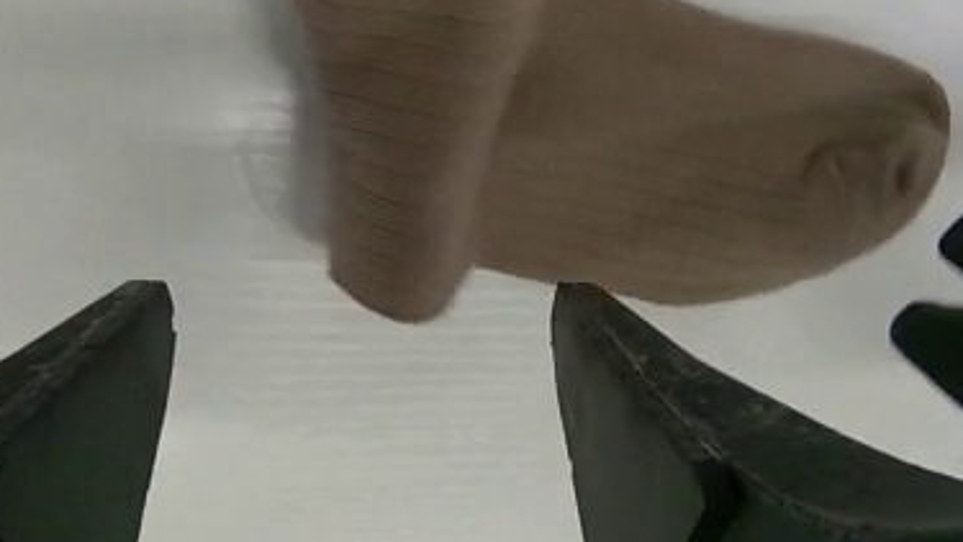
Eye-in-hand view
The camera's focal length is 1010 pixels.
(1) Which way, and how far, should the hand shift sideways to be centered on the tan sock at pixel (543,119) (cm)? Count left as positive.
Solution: -4
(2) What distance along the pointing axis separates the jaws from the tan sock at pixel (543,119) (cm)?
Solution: 6
